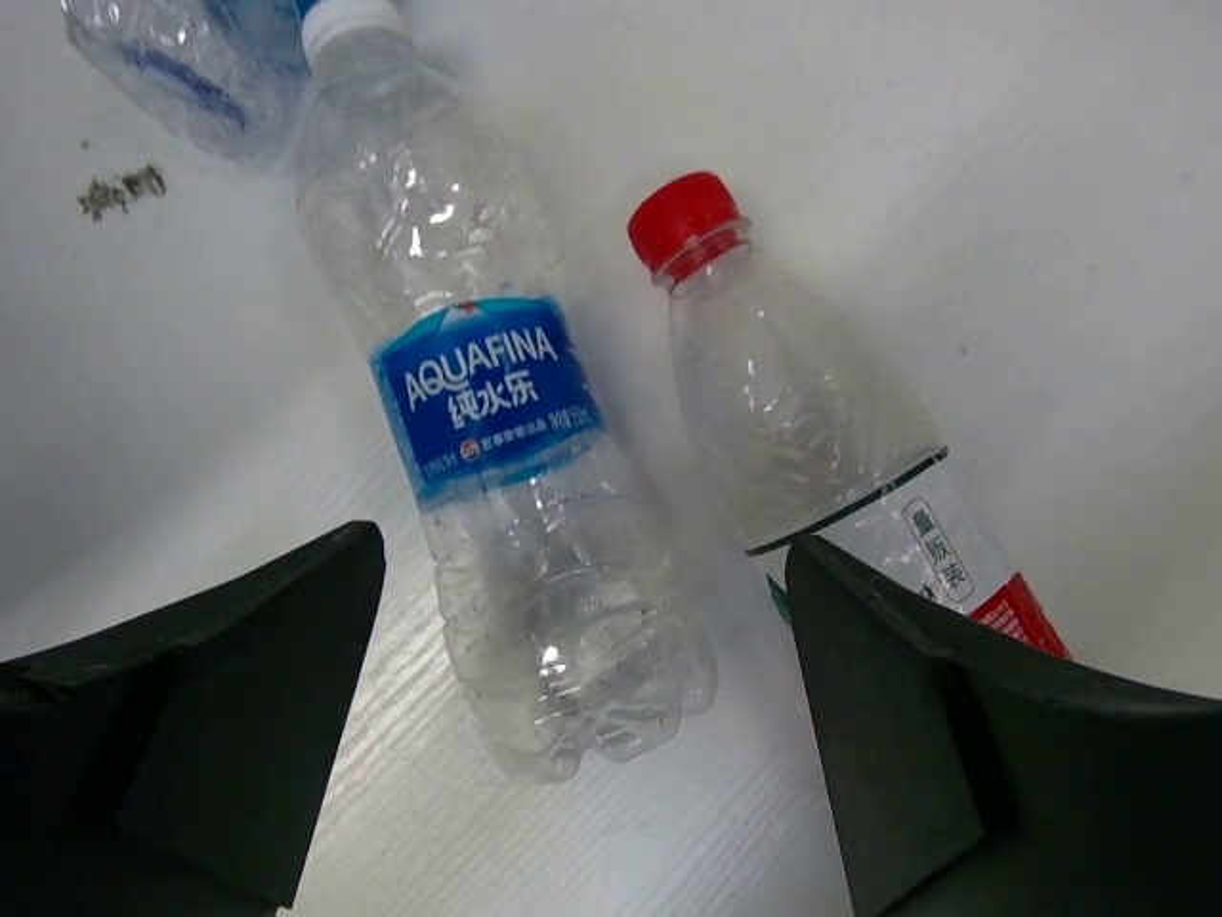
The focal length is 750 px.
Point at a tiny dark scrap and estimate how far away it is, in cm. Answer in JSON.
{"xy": [125, 190], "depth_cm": 25.5}
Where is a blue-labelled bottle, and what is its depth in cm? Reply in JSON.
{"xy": [575, 640], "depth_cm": 19.2}
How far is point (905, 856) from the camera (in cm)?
8.9
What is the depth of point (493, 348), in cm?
18.9
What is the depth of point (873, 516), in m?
0.18
